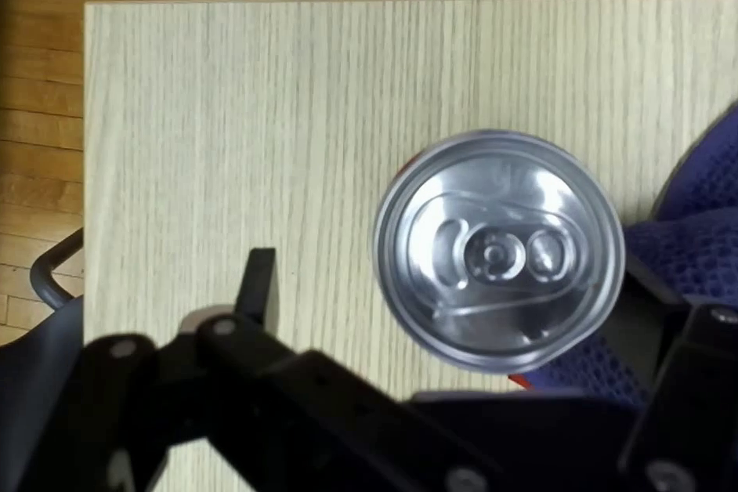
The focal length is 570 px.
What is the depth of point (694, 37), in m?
0.219
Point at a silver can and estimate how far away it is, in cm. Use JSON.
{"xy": [497, 254], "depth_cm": 14.4}
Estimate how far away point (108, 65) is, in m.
0.246
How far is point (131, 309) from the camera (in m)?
0.254
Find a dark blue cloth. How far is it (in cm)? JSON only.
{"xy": [728, 244], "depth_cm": 18.1}
